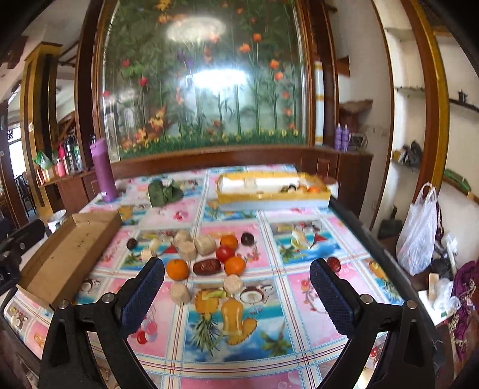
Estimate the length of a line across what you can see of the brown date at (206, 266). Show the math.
Physical span ≈ 4.6 cm
Opposite edges: (192, 270), (221, 264)
Apparent span = √((221 - 192)² + (270 - 264)²) = 30 px
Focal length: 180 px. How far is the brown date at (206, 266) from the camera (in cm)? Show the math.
Distance from the camera = focal length × physical span / apparent span = 180 × 4.6 / 30 = 27.6 cm
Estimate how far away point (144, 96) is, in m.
1.155
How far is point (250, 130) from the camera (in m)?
1.405
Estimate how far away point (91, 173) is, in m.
1.217
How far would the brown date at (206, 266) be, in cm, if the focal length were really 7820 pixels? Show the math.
Distance from the camera = focal length × physical span / apparent span = 7820 × 4.6 / 30 = 1199.1 cm
